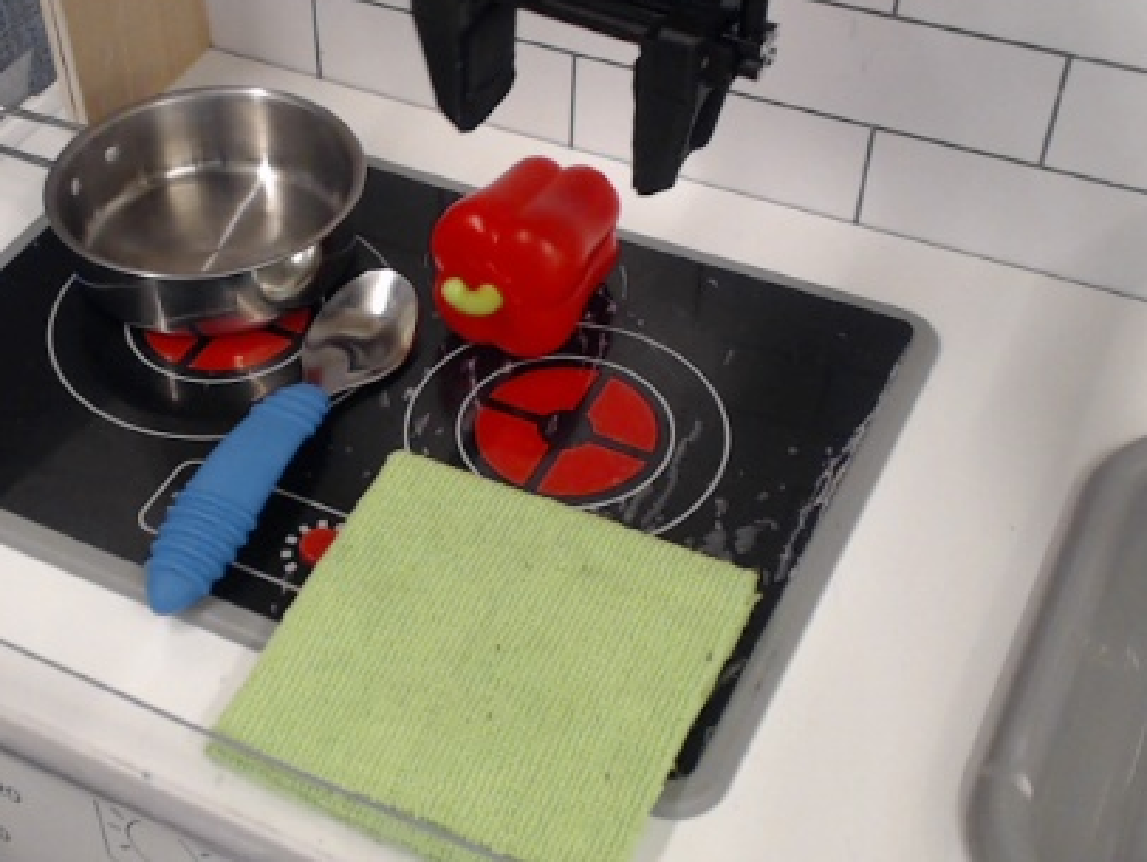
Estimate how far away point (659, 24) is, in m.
0.40
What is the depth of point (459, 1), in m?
0.42
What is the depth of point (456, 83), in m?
0.44
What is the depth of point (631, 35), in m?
0.41
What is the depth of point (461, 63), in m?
0.44
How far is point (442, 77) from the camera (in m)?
0.44
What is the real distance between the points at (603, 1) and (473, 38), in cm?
4.3
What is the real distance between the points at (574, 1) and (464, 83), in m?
0.04
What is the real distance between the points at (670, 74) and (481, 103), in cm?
7.2
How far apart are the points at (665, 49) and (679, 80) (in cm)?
0.8
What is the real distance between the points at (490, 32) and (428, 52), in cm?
1.9
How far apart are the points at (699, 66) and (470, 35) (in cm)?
6.9
